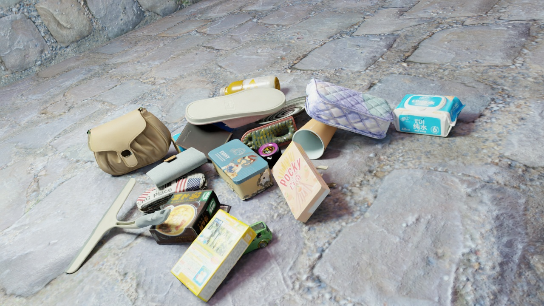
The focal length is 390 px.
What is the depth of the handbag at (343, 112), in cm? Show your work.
Edge pixels: (305, 92), (393, 119)
Actual size ≈ 21.0 cm
Size in pixels = √((393 - 305)² + (119 - 92)²) = 92 px
Depth = focal length × actual size / size in pixels = 390 × 21.0 / 92 = 89.0 cm
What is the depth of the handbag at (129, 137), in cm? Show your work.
Edge pixels: (95, 159), (167, 127)
Actual size ≈ 20.5 cm
Size in pixels = √((167 - 95)² + (159 - 127)²) = 79 px
Depth = focal length × actual size / size in pixels = 390 × 20.5 / 79 = 101.2 cm
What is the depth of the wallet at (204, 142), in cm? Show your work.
Edge pixels: (186, 124), (226, 142)
Actual size ≈ 11.4 cm
Size in pixels = √((226 - 186)² + (142 - 124)²) = 44 px
Depth = focal length × actual size / size in pixels = 390 × 11.4 / 44 = 101.0 cm
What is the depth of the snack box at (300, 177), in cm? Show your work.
Edge pixels: (280, 156), (316, 209)
Actual size ≈ 12.5 cm
Size in pixels = √((316 - 280)² + (209 - 156)²) = 64 px
Depth = focal length × actual size / size in pixels = 390 × 12.5 / 64 = 76.2 cm
